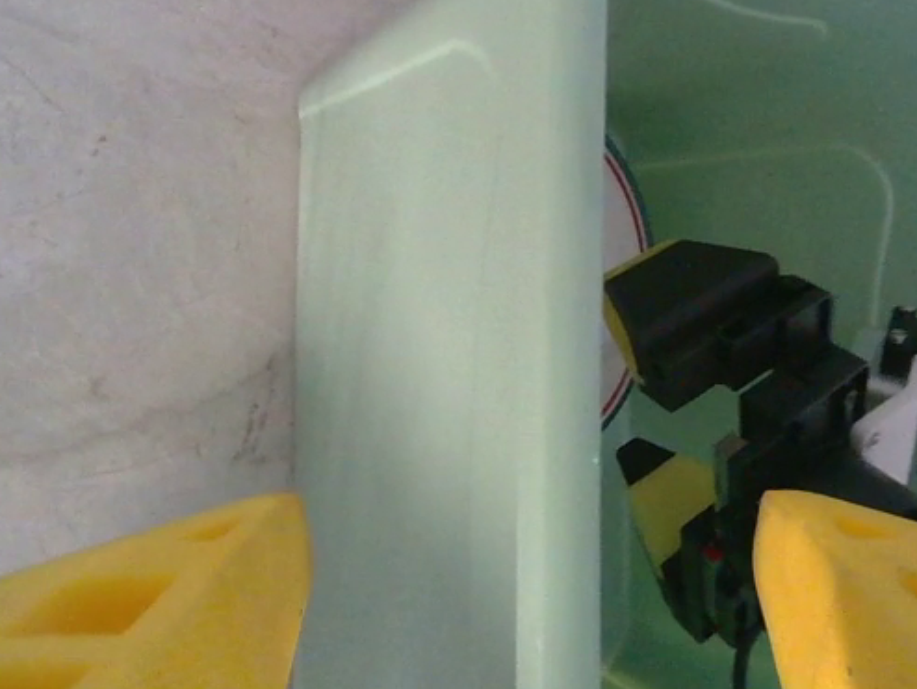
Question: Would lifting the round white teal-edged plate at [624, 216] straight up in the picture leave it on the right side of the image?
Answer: yes

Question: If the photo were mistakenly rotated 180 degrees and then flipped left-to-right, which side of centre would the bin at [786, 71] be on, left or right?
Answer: right

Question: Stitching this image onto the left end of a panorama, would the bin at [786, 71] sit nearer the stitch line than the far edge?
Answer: yes

